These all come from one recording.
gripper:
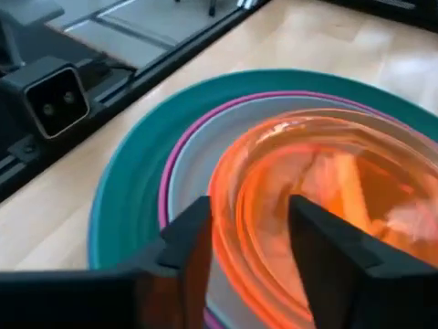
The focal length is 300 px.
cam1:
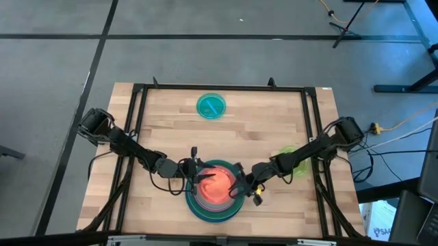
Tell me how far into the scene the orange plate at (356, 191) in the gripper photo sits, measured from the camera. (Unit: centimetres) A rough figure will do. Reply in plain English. The orange plate at (356, 191) in the gripper photo has a depth from the camera of 18 centimeters.
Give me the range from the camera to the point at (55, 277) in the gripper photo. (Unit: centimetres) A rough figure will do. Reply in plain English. From the lens, the point at (55, 277) in the gripper photo is about 4 centimeters away.
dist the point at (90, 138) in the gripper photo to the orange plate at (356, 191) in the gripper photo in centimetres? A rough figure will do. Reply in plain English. In the real scene, the point at (90, 138) in the gripper photo and the orange plate at (356, 191) in the gripper photo are separated by 20 centimeters, point to point.
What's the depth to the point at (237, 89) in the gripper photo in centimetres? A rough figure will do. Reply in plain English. The scene depth at the point at (237, 89) in the gripper photo is 23 centimeters.
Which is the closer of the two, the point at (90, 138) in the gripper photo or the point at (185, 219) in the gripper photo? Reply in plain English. Between the point at (90, 138) in the gripper photo and the point at (185, 219) in the gripper photo, the lens is nearest to the point at (185, 219) in the gripper photo.
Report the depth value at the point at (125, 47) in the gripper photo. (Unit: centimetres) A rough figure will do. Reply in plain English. In camera coordinates, the point at (125, 47) in the gripper photo has a depth of 191 centimeters.
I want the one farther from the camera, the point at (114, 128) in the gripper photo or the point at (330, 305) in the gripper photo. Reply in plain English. Given the point at (114, 128) in the gripper photo and the point at (330, 305) in the gripper photo, the farther one from the lens is the point at (114, 128) in the gripper photo.
